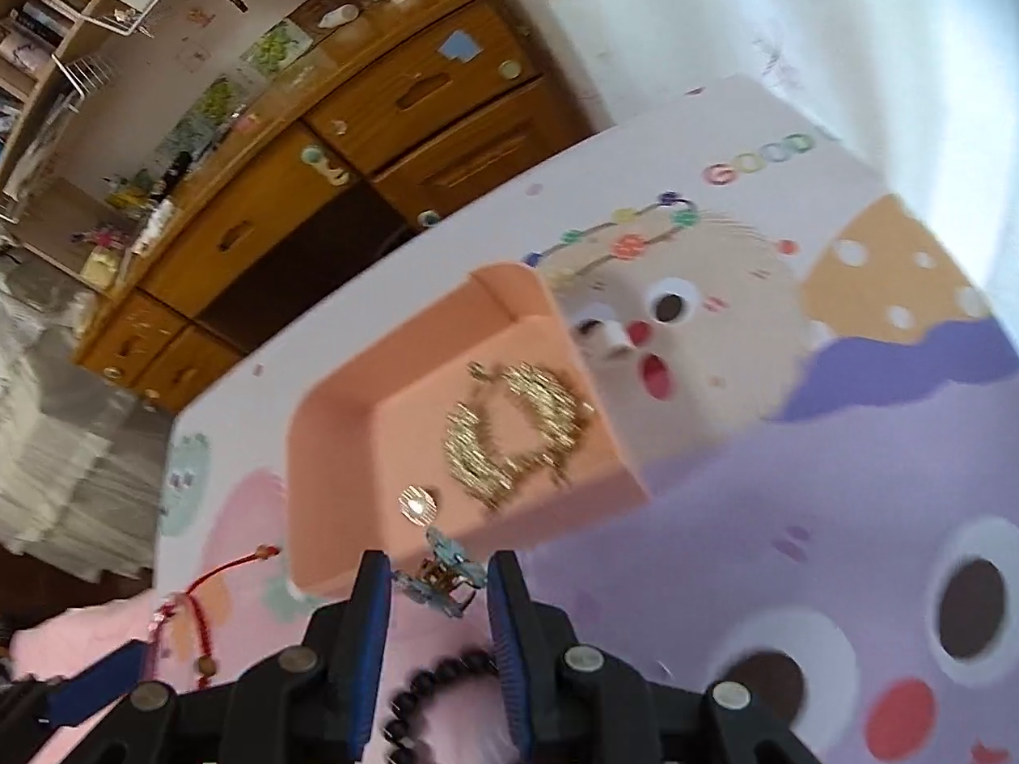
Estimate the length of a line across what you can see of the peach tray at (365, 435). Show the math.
Physical size ≈ 17.7 cm
Opposite edges: (289, 517), (586, 373)
Apparent size = √((586 - 289)² + (517 - 373)²) = 330 px
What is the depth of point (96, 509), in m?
1.38
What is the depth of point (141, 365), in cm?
102.5
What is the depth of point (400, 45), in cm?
52.9
